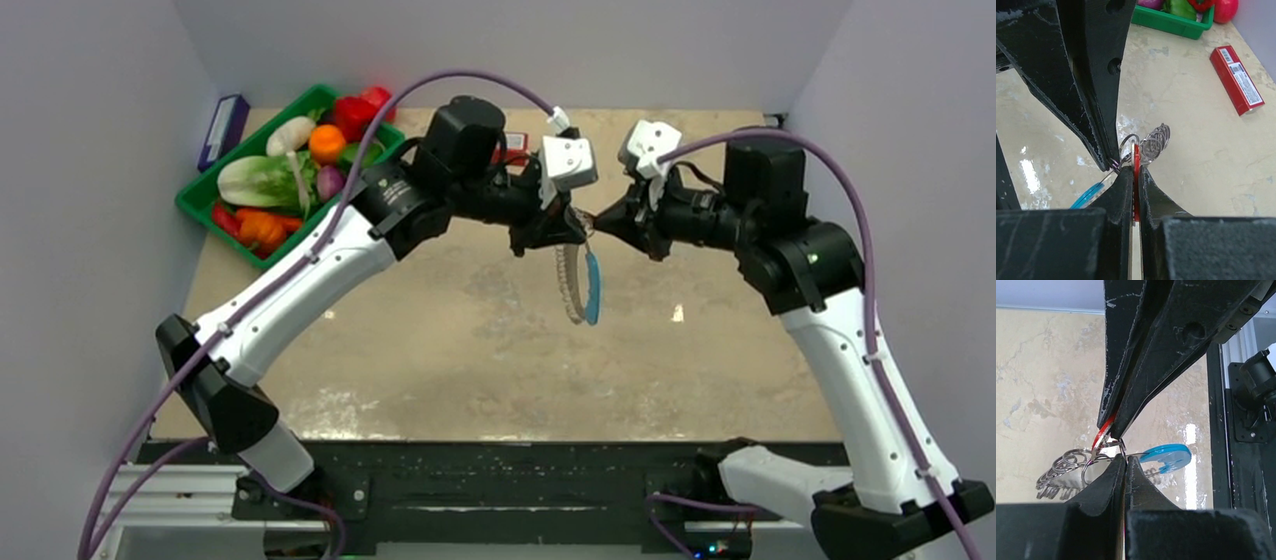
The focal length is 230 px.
Euclidean distance to the keys @ 1156,145 from fingertips:
0.04 m
